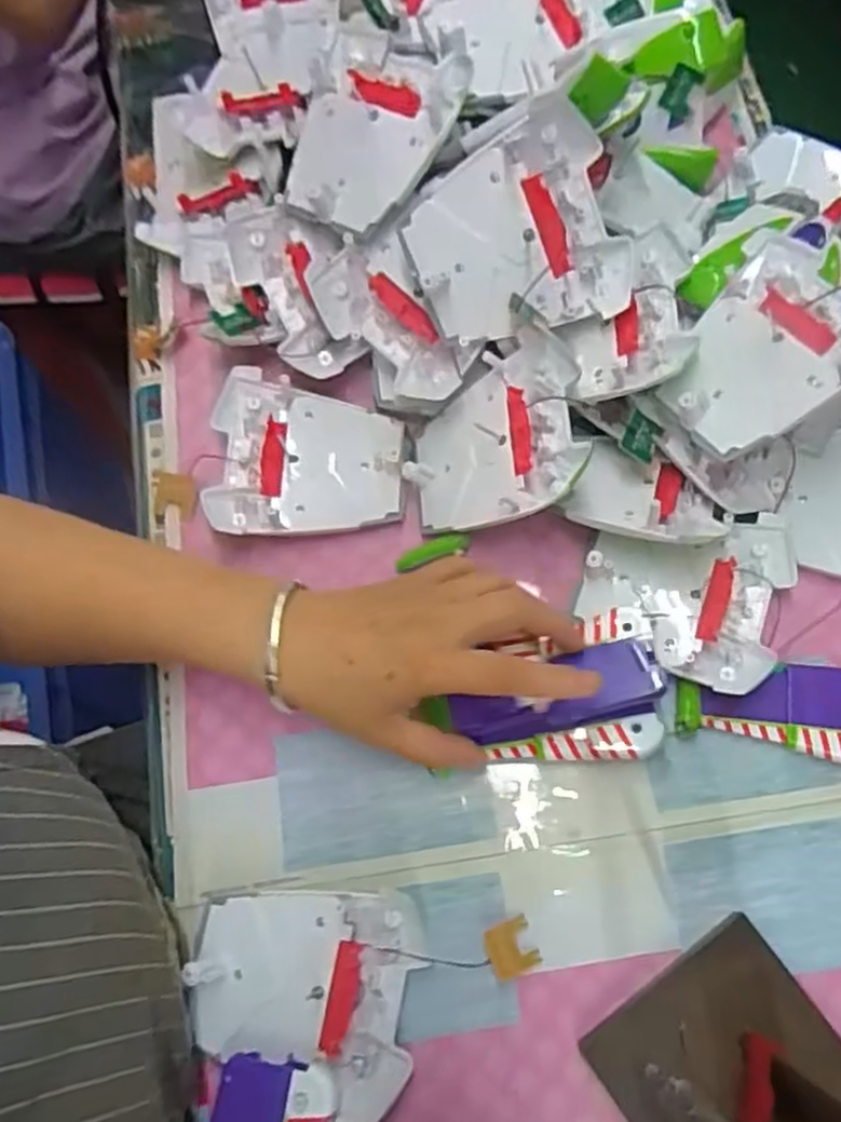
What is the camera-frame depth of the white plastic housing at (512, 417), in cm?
42.0
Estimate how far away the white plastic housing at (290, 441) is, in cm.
44.3
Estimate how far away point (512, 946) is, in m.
0.37
